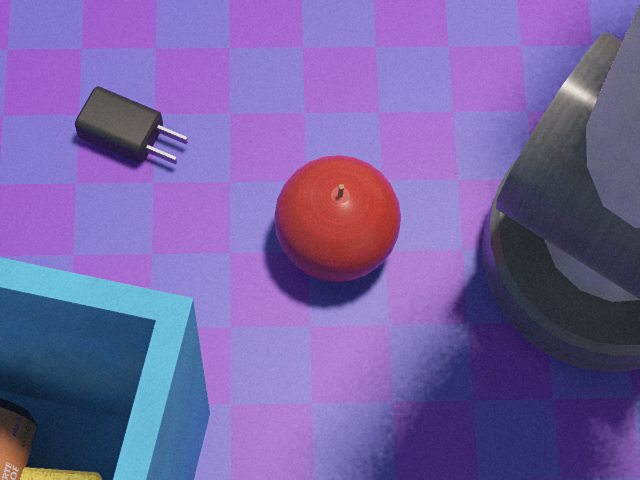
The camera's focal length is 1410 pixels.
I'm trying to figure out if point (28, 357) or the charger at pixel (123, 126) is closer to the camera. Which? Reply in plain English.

I'd say point (28, 357).

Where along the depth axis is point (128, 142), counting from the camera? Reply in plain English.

Approximately 72.5 centimeters.

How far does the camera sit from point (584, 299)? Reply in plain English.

It's 68.3 centimeters away.

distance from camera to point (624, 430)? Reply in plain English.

Somewhere near 69.6 centimeters.

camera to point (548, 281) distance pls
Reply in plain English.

It's 68.6 centimeters away.

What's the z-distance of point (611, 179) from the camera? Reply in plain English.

Somewhere near 58.0 centimeters.

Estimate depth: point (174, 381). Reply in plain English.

About 53.0 centimeters.

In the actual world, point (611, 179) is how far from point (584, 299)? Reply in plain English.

11.7 centimeters or so.

